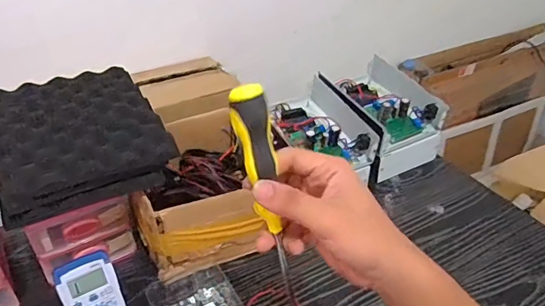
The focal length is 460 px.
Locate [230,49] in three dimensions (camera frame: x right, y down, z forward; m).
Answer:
(-0.174, -0.420, 1.871)

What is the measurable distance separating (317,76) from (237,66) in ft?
3.467

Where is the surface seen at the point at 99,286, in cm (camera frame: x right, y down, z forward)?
(-21.1, 16.3, 55.0)

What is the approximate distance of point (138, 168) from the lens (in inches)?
22.51

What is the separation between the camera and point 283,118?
846 mm

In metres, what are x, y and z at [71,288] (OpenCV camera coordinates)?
(-0.239, 0.162, 0.536)

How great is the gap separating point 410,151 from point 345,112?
0.188 metres

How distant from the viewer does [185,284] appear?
0.643 metres

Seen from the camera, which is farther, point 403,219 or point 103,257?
point 403,219

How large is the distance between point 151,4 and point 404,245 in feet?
5.311

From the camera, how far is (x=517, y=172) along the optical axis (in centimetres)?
119.4

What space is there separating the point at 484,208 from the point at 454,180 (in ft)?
0.219

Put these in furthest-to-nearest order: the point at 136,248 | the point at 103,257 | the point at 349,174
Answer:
the point at 136,248 > the point at 103,257 > the point at 349,174

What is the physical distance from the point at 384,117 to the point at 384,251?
0.524 meters

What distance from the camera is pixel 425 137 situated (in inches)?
35.21

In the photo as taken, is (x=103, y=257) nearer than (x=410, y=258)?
No

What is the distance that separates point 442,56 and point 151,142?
1.338 m

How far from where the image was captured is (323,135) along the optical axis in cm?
77.8

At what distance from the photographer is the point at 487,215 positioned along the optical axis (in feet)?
2.550

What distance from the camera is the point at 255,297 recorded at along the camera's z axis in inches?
24.65

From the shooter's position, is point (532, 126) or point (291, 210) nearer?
point (291, 210)

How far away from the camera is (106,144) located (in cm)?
57.1

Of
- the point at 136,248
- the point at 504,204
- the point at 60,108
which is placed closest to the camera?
the point at 60,108
